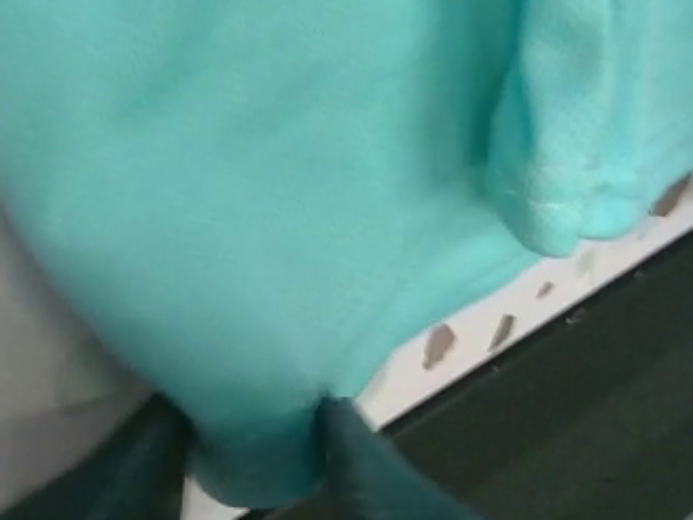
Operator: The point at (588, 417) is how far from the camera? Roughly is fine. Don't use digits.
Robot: Twenty-three centimetres
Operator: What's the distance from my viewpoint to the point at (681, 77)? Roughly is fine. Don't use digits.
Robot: Eighteen centimetres
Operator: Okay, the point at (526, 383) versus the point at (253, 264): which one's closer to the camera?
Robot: The point at (253, 264)
